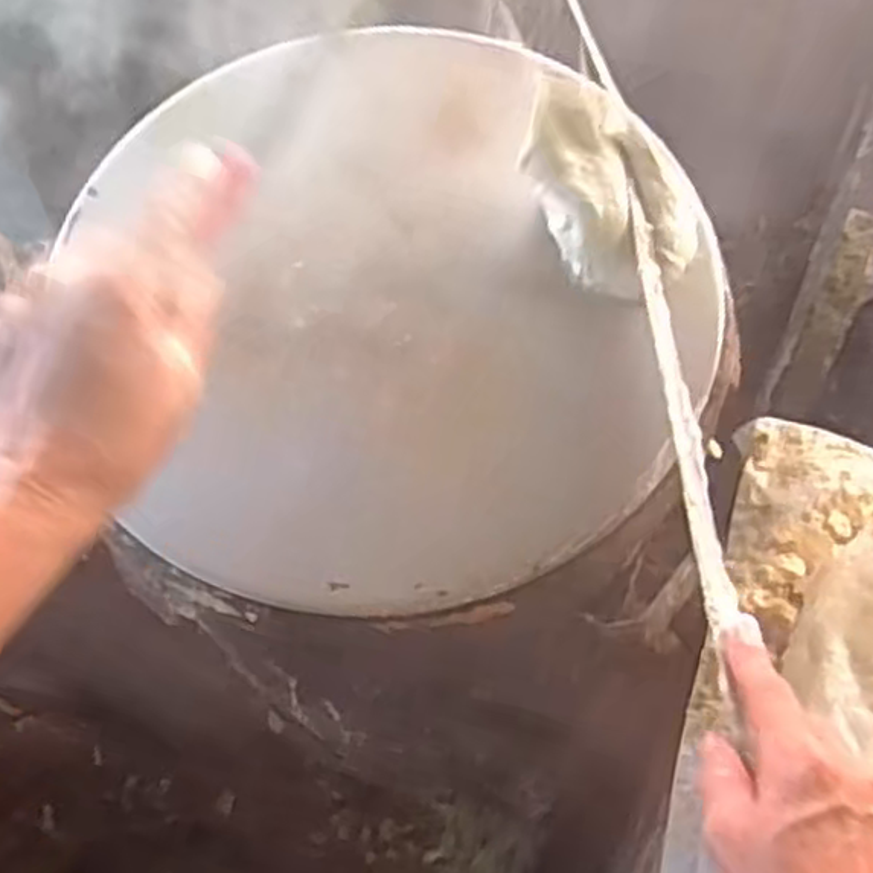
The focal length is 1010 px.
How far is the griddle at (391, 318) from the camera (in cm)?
56.2
